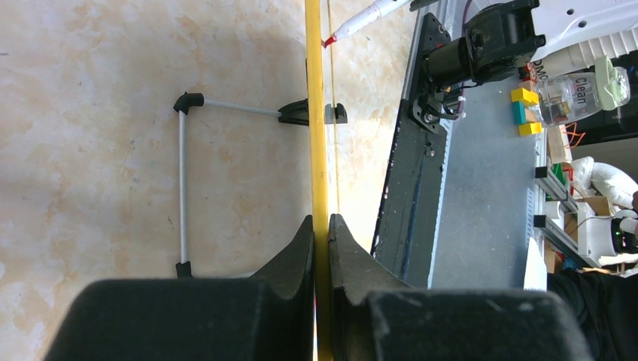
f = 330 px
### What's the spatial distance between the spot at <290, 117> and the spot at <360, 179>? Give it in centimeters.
12.0

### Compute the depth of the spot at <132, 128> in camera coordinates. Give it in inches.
9.4

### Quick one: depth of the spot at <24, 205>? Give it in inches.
7.8

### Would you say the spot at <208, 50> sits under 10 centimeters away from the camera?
nope

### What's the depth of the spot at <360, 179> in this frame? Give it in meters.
0.394

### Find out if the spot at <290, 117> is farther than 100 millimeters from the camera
yep

